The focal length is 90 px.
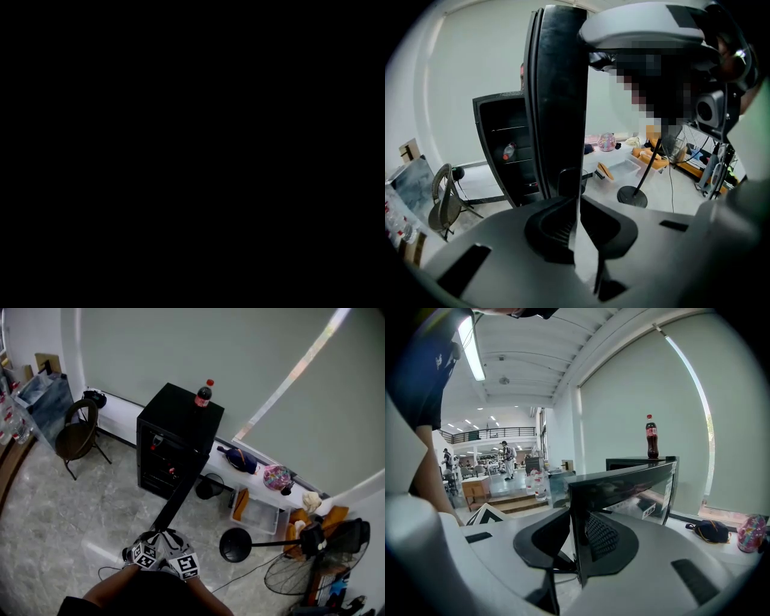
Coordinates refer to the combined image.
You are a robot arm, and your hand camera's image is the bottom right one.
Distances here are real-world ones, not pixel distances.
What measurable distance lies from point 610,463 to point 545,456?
5.51 metres

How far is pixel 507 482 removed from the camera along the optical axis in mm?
2900

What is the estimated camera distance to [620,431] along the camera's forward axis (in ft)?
3.35

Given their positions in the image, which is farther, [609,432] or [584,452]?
[584,452]

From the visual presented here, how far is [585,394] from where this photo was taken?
147.1 centimetres

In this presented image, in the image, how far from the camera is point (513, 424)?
550.8cm

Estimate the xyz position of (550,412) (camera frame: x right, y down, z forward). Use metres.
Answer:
(-0.996, -1.797, 2.850)

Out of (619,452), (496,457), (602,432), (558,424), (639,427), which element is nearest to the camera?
(639,427)

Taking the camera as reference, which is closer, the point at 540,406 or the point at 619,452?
the point at 619,452

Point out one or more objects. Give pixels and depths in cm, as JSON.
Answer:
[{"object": "bottle", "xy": [651, 437], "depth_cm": 40.3}]

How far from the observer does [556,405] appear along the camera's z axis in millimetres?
2236

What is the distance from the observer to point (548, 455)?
135.16 inches

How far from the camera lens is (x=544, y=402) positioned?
7.423 ft

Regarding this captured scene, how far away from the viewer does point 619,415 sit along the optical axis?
3.285 feet

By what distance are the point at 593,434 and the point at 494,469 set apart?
6.33 m

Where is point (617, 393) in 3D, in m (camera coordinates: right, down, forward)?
(0.494, -0.905, 0.940)

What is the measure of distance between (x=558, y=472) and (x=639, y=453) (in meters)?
1.28

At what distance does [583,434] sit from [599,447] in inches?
19.07
